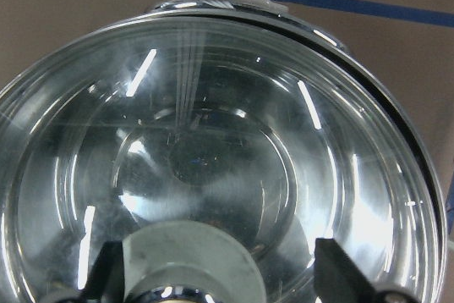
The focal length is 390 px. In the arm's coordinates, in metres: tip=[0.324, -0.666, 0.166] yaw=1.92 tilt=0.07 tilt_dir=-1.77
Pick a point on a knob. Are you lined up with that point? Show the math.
Knob: pixel (188, 266)
Going straight down, the gripper lands at: (218, 254)
Gap right in the image: about -0.011 m
Gap up in the image: about 0.001 m
Image right, in the arm's axes = (cos(yaw), sin(yaw)) = (cos(1.92), sin(1.92)) = (-0.342, 0.940)
Image up, in the arm's axes = (-sin(yaw), cos(yaw)) = (-0.940, -0.342)
Move = gap right * image right + gap up * image up = -0.011 * (-0.342, 0.940) + 0.001 * (-0.940, -0.342) = (0.003, -0.011) m
Target = tip + move = (0.324, -0.666) + (0.003, -0.011) = (0.327, -0.677) m
Length of the move = sqrt(0.003^2 + (-0.011)^2) = 0.011 m
Lined up (within 0.02 m)? 0.011 < 0.02, so yes
